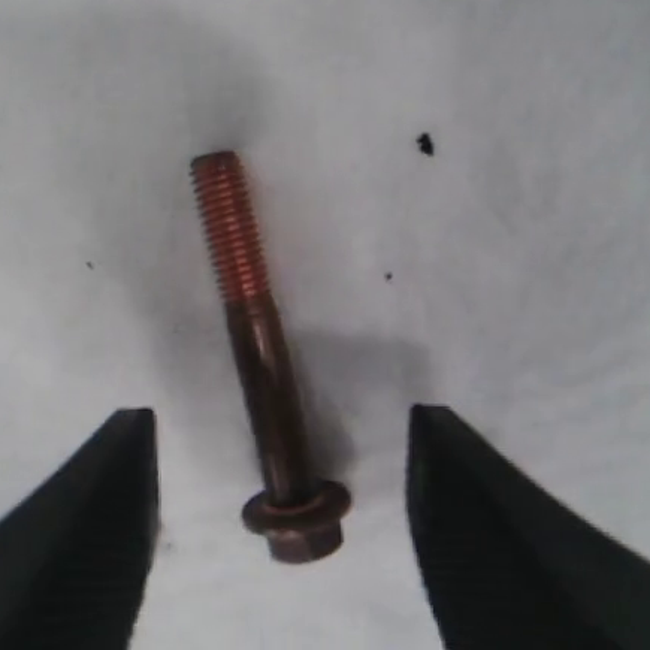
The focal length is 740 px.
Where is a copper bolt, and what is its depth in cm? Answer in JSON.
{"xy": [260, 353], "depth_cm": 13.6}
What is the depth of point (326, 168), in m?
0.14
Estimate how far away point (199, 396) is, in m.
0.15
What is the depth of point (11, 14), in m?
0.14
